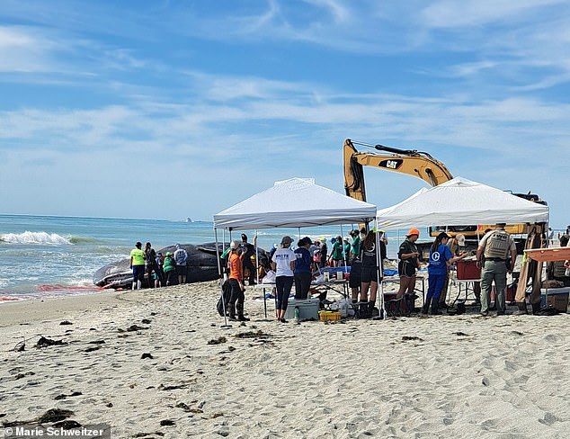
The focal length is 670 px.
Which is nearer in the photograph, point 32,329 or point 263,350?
point 263,350

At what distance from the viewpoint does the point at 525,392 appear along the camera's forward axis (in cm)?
594

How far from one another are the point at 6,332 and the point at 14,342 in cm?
150

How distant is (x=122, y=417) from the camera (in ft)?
19.2

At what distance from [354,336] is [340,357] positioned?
1.49 metres

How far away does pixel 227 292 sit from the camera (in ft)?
40.3

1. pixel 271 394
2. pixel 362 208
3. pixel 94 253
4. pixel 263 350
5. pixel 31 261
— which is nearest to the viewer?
pixel 271 394

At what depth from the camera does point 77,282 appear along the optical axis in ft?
77.9

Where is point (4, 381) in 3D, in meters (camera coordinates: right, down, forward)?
(-3.10, 1.80, 7.37)

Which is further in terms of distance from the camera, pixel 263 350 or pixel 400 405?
pixel 263 350

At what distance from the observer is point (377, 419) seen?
5.45 metres

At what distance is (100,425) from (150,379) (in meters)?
1.72

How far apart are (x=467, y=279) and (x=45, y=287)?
14851 mm

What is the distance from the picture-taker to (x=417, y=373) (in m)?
6.87

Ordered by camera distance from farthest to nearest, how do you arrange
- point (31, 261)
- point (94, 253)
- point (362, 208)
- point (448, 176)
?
point (94, 253), point (31, 261), point (448, 176), point (362, 208)

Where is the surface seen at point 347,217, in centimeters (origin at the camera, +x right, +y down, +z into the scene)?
(103, -4, 1098)

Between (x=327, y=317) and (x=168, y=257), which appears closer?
(x=327, y=317)

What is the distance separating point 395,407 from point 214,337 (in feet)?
16.0

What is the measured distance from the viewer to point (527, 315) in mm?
10883

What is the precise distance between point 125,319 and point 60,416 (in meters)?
7.38

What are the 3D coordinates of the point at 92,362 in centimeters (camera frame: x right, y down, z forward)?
(-244, 180, 842)

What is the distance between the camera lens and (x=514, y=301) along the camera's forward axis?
1195 centimetres

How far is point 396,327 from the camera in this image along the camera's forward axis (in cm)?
1005
